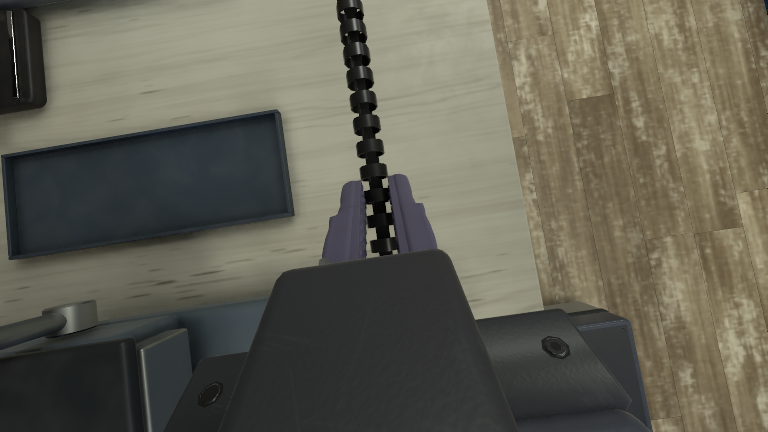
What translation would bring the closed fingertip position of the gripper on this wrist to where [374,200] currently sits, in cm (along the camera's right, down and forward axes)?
(-0.1, 0.6, -1.0)

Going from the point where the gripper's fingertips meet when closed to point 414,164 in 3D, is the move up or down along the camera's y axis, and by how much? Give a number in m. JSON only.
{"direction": "up", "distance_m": 0.043}

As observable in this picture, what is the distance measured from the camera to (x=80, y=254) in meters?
0.329

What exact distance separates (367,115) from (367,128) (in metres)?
0.015

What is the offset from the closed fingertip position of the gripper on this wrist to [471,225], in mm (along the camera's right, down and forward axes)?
(100, 25, 148)

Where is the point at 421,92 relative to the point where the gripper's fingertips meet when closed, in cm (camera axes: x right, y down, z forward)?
(4.7, -12.5, 15.9)

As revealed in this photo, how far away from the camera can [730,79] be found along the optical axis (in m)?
1.168

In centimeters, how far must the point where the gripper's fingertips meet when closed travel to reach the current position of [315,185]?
17.4

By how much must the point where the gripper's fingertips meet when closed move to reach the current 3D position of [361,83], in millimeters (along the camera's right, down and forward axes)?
(-9, -66, 8)

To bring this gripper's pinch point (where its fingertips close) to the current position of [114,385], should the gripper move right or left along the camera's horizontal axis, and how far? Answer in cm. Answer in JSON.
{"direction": "left", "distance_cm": 18.0}

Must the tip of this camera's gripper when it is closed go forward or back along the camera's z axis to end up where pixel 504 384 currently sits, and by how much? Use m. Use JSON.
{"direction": "back", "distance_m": 0.118}

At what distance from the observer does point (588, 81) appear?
1186 millimetres

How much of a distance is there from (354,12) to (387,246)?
0.146m

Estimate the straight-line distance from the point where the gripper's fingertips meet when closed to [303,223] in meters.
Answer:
0.178

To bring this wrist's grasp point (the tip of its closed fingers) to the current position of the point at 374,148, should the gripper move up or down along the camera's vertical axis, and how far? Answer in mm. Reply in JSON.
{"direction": "up", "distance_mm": 23}

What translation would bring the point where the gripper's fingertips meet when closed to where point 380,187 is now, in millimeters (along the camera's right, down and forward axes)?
(2, -2, 5)

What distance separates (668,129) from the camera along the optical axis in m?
1.164

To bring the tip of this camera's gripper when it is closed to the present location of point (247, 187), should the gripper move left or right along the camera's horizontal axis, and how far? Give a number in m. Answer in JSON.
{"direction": "left", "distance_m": 0.149}

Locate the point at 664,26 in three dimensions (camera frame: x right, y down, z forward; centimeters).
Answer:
(115.8, -78.2, 118.8)
